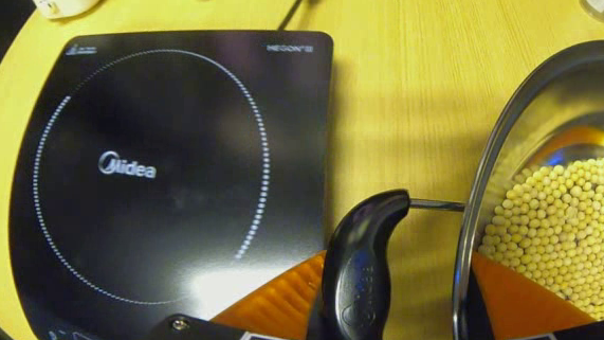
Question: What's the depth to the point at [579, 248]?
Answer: 14.9 cm.

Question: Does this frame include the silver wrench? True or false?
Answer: False.

